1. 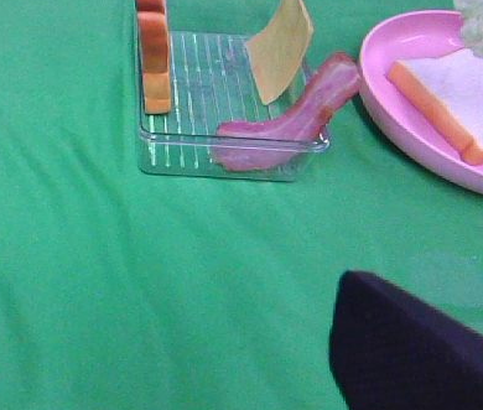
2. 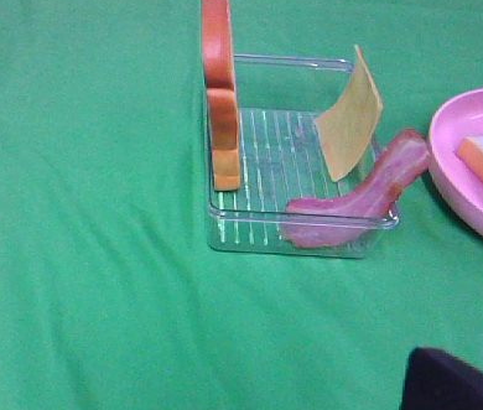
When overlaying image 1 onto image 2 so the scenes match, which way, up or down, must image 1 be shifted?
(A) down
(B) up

A

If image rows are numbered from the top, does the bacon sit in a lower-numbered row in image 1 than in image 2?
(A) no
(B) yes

B

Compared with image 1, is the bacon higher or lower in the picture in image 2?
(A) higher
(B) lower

B

